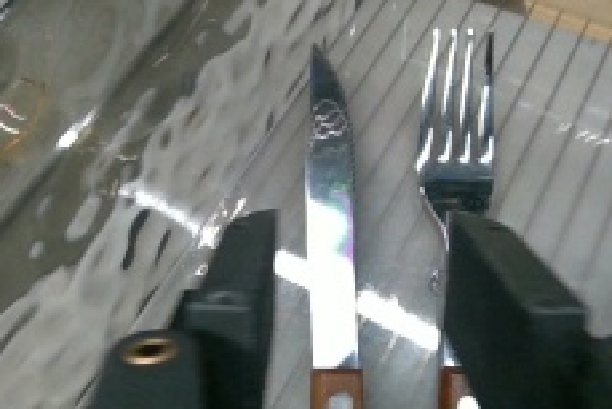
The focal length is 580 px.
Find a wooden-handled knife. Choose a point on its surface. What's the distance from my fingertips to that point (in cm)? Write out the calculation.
Where the fingertips would meet: pixel (350, 248), depth ≈ 11.2 cm
Wooden-handled knife: pixel (335, 201), depth ≈ 18.0 cm
Forward = object depth − fingertip depth = 18.0 − 11.2 = 6.8 cm
Right of the fingertips ≈ 0.1 cm
Down from the fingertips ≈ -1.0 cm
Total distance = √(forward² + right² + down²) = √(6.8² + 0.1² + (-1.0)²) = 6.9 cm
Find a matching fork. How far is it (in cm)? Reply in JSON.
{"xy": [458, 134], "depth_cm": 19.4}
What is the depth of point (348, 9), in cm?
21.5
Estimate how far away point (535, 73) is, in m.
0.20
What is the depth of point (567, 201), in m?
0.18
